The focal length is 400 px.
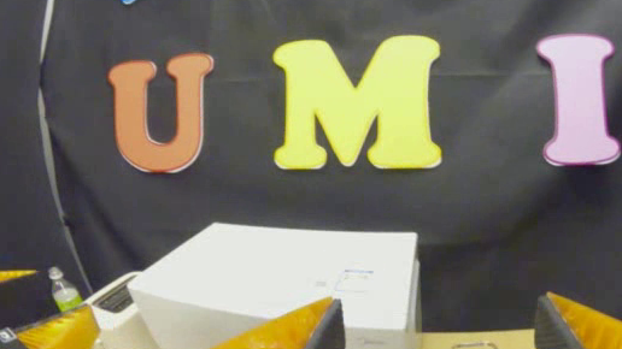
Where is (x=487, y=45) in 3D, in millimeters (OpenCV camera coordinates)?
(334, -292, 663)

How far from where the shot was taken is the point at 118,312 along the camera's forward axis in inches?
23.44

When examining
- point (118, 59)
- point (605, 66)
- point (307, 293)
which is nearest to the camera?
point (307, 293)

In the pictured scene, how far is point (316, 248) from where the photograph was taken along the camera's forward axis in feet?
2.151

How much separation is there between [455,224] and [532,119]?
0.959 feet

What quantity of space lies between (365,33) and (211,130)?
0.393m

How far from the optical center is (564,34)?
60.3cm

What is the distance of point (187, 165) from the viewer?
2.691ft

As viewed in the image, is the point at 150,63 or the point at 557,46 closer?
the point at 557,46

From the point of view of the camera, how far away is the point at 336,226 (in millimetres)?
828

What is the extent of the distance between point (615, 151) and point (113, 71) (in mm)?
1095

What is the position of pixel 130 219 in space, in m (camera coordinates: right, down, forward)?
(-0.425, 0.118, 0.822)

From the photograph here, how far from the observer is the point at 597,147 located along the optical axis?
622 mm

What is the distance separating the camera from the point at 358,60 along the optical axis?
74.9 cm

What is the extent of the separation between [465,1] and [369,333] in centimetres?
69.4

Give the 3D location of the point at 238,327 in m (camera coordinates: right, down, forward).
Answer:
(-0.108, 0.224, 0.470)

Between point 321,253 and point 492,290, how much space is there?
1.396 feet

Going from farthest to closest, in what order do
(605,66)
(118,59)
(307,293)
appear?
(118,59) → (605,66) → (307,293)

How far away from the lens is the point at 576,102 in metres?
0.620

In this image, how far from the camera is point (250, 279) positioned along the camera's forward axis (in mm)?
552

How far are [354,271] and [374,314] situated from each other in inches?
4.80

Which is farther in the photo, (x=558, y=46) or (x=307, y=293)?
(x=558, y=46)

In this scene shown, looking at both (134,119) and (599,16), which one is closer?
(599,16)
